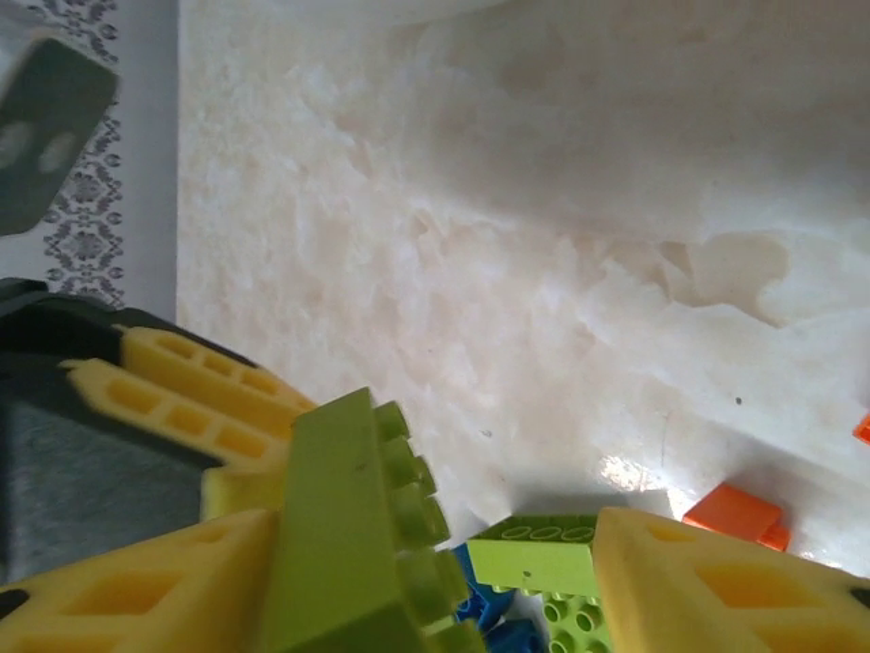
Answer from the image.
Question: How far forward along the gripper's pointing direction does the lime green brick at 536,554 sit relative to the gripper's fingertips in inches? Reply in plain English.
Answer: 3.1 in from the fingertips.

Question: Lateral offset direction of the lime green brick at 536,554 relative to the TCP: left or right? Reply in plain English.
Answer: That's right.

